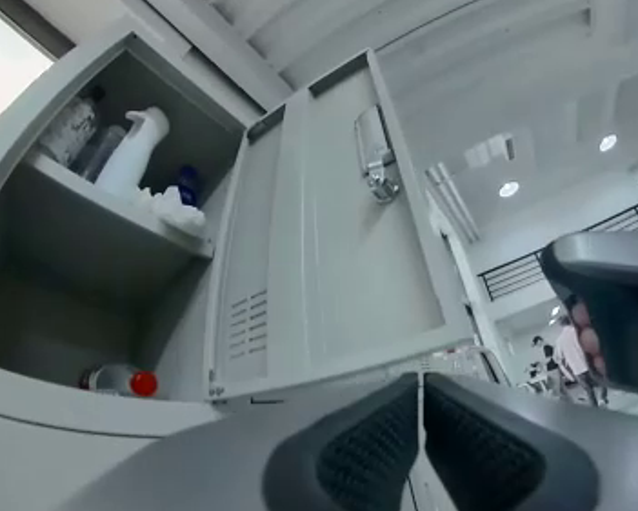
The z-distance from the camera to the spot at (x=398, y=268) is 19 cm.
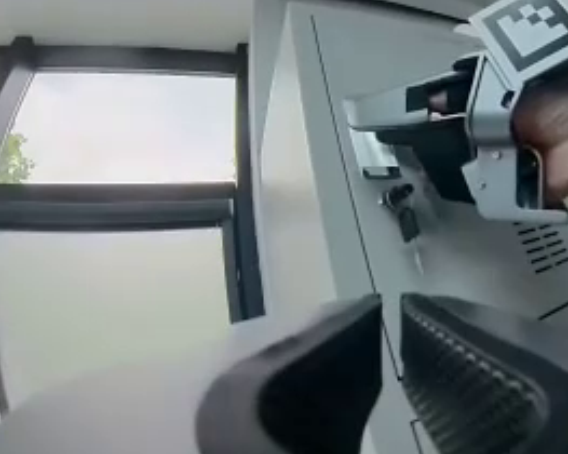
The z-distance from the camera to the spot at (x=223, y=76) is 134 cm.
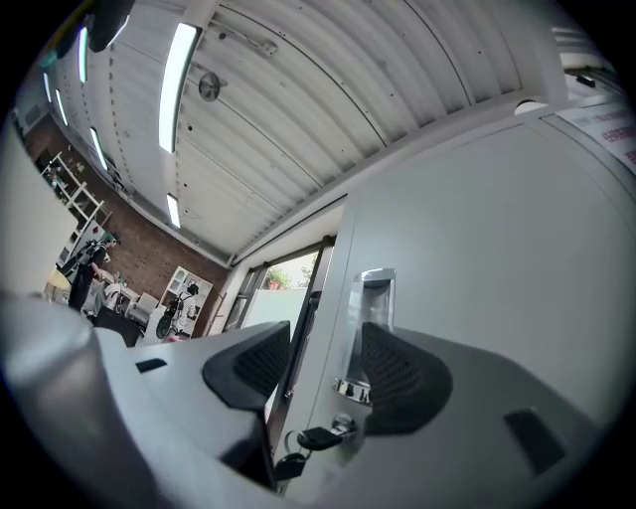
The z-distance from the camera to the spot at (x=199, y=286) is 340 cm.
